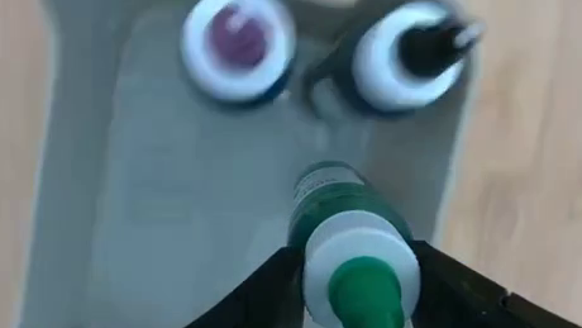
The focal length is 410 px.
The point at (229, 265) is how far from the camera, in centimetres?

21

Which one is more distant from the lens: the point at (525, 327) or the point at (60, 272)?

point at (60, 272)

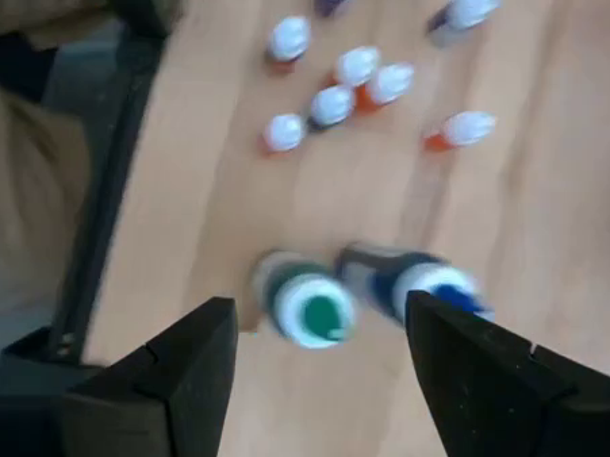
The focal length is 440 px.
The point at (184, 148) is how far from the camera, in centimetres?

24

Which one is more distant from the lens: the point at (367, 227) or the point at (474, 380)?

point at (367, 227)

